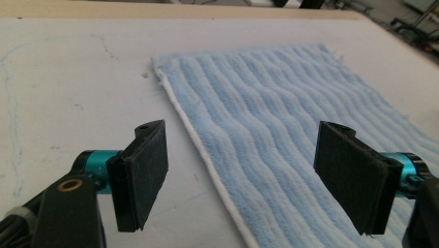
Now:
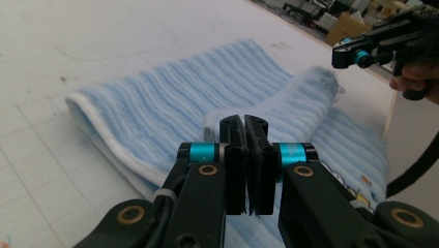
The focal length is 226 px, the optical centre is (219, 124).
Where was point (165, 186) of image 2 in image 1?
on the gripper
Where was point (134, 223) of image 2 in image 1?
on the gripper
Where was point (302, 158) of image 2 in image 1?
on the gripper
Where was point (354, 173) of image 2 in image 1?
out of view
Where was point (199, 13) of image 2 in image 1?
[370, 78]
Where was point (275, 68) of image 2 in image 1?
out of view
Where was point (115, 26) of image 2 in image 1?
[295, 110]
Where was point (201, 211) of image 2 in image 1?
on the gripper
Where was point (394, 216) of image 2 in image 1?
on the gripper
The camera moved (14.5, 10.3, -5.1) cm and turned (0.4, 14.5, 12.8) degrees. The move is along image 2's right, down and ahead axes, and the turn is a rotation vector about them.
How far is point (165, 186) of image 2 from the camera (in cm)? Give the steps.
Same point in image 1: it moves with the camera, so can't triangulate
Depth ≈ 7.1 cm
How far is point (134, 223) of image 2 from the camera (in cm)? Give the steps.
Same point in image 1: it moves with the camera, so can't triangulate
Depth ≈ 5.3 cm
